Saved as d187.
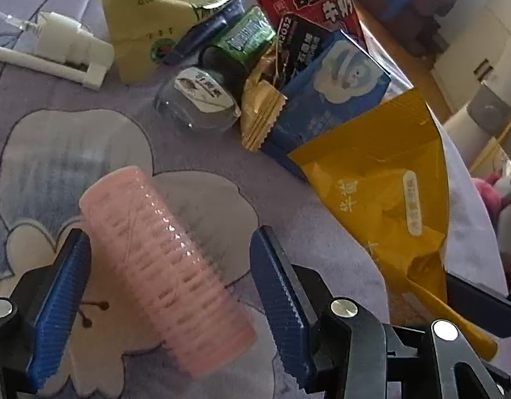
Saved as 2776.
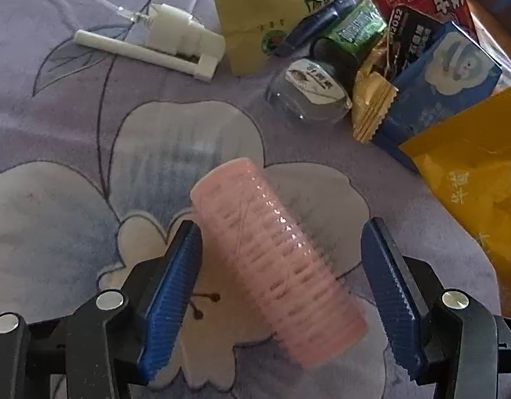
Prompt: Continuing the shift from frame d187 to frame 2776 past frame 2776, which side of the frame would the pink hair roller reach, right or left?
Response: right

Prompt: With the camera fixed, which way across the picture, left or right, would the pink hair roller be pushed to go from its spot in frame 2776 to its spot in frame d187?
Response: left

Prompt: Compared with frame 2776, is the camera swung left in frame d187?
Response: no

